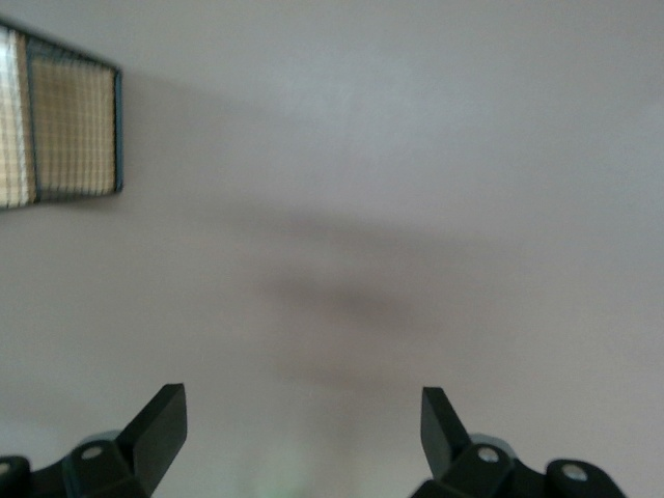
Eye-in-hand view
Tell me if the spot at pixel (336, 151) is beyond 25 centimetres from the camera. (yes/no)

Yes.

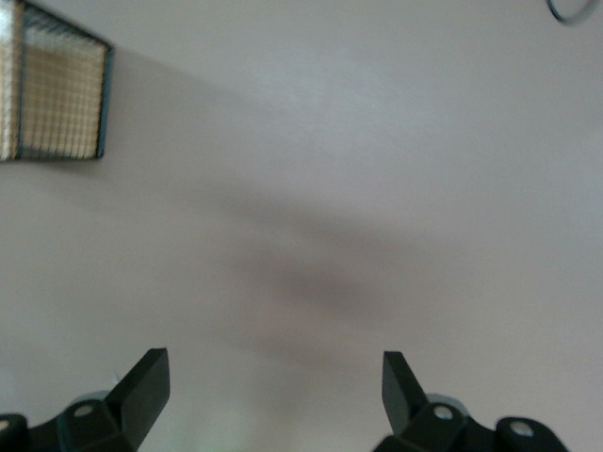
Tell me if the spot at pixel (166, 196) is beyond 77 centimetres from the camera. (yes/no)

No.

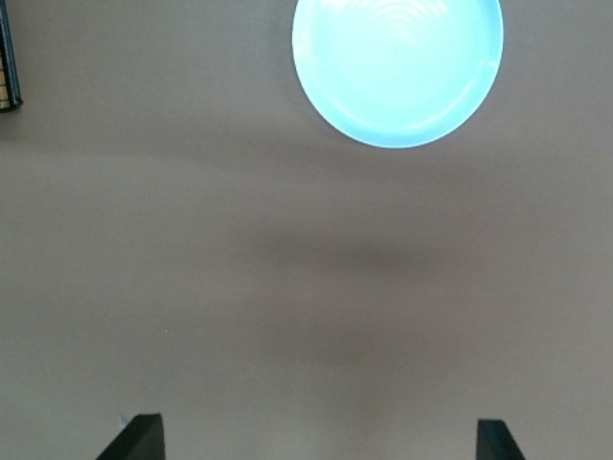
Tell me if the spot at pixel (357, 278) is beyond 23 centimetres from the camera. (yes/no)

Yes.

